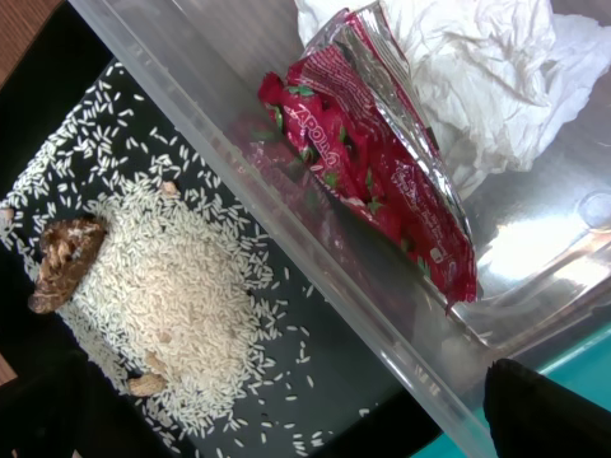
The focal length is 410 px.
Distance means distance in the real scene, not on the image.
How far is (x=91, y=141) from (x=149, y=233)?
68 mm

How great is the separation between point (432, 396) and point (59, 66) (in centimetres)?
24.4

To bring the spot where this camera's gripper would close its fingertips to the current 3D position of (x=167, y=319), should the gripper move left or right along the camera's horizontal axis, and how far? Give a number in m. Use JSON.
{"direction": "left", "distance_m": 0.077}

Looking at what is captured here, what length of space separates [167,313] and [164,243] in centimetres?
4.1

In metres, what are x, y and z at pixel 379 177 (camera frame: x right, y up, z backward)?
(0.030, 0.021, -0.166)

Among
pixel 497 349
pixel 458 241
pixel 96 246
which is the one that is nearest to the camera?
pixel 458 241

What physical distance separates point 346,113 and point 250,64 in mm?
75

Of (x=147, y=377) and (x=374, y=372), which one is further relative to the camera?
(x=147, y=377)

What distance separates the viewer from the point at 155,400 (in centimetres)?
25.4

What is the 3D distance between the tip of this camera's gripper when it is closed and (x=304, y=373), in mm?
144

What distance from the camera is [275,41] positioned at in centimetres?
21.4

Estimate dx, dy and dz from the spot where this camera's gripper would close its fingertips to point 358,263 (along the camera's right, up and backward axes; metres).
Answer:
(0.025, 0.020, -0.069)

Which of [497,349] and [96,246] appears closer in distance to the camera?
[497,349]

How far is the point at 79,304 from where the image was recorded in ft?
0.852

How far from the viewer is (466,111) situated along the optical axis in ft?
0.569

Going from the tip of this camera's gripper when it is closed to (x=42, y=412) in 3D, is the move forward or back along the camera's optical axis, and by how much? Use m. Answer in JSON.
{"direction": "back", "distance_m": 0.019}

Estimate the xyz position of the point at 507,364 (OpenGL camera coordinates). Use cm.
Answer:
(4.4, -2.9, -9.1)

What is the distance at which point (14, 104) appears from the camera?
0.222 meters

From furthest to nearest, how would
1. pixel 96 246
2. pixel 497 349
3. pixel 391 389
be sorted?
pixel 96 246 → pixel 391 389 → pixel 497 349

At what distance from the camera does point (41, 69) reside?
216mm

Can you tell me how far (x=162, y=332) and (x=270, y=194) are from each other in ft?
0.513

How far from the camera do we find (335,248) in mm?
155

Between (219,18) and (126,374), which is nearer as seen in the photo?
(219,18)

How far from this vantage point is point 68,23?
204mm

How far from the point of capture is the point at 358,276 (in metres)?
0.141

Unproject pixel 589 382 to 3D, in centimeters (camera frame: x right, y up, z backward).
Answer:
(13.5, -7.3, -19.9)

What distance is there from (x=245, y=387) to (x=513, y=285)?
15.5 centimetres
